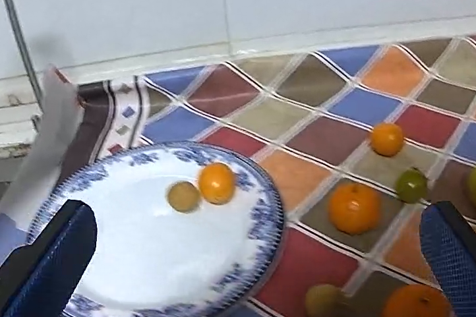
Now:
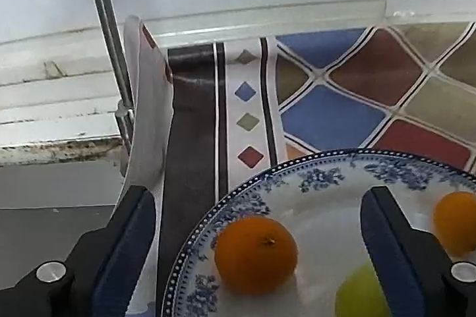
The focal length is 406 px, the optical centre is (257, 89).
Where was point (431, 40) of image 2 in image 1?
[264, 69]
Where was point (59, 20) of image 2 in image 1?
[16, 68]
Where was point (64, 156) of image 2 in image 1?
[17, 153]
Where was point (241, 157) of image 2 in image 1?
[110, 149]
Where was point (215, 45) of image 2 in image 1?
[105, 82]
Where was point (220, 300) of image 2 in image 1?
hidden
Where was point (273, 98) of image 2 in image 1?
[144, 115]
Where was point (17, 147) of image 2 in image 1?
out of view
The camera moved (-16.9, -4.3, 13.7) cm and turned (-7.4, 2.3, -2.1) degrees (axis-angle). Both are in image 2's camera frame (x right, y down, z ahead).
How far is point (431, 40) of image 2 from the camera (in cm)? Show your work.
In image 1: (264, 69)
Lens distortion: too large to triangulate
Estimated depth ≈ 34.8 cm
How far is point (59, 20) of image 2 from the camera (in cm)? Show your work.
In image 1: (16, 68)
Lens distortion: too large to triangulate
Estimated depth ≈ 31.8 cm
